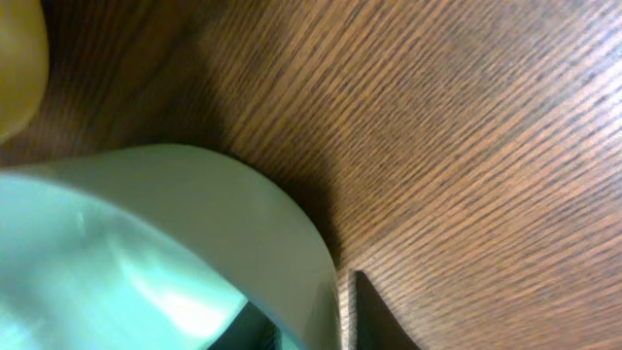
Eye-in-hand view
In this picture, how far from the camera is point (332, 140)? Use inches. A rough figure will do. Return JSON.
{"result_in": 4}
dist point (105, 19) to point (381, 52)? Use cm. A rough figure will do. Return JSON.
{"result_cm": 8}
